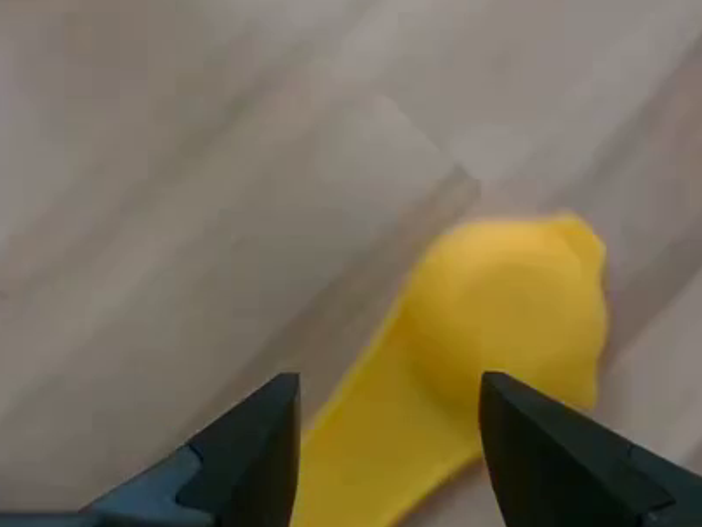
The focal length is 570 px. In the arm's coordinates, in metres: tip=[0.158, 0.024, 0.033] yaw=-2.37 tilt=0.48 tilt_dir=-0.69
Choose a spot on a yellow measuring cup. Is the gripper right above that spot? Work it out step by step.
Yellow measuring cup: at (499, 312)
Going straight down, the gripper lands at: (393, 393)
Offset right in the image ≈ 0.024 m
Offset up in the image ≈ 0.019 m
Image right, in the arm's axes = (cos(yaw), sin(yaw)) = (cos(-2.37), sin(-2.37)) = (-0.717, -0.697)
Image up, in the arm's axes = (-sin(yaw), cos(yaw)) = (0.697, -0.717)
Move = offset right · image right + offset up · image up = 0.024 · (-0.717, -0.697) + 0.019 · (0.697, -0.717) = (-0.004, -0.030) m
Goal = tip + move = (0.158, 0.024) + (-0.004, -0.030) = (0.154, -0.006) m
Length of the move = √((-0.004)² + (-0.030)²) = 0.030 m
Lined up (within 0.02 m)? 0.030 ≥ 0.02, so no
